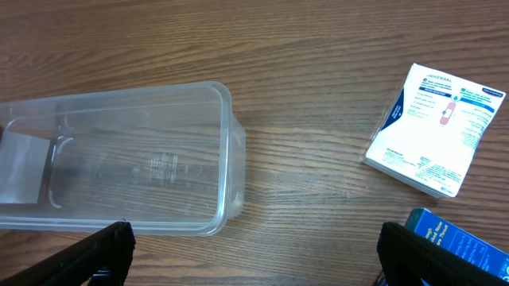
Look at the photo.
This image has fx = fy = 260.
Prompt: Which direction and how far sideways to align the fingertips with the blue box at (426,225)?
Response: 15.5 centimetres to the right

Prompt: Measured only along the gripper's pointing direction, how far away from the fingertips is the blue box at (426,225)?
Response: 10.6 centimetres

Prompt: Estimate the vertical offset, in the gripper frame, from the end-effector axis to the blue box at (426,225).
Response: 9.1 centimetres down

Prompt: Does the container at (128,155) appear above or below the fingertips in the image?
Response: above

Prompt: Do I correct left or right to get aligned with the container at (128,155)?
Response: left

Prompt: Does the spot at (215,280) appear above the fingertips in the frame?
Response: no

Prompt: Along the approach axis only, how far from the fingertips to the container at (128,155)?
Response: 24.0 centimetres

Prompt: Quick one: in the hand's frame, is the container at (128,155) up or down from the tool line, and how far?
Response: 9.2 centimetres down

